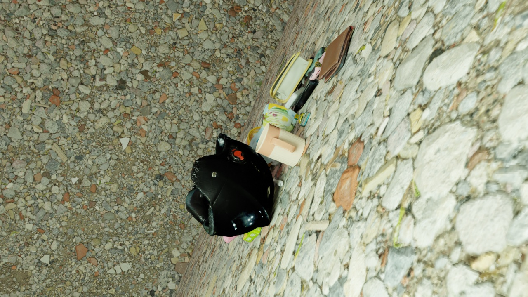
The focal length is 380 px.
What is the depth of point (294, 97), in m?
1.173
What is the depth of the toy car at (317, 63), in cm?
108.2
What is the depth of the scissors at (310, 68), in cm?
123.6
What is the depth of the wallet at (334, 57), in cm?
96.3
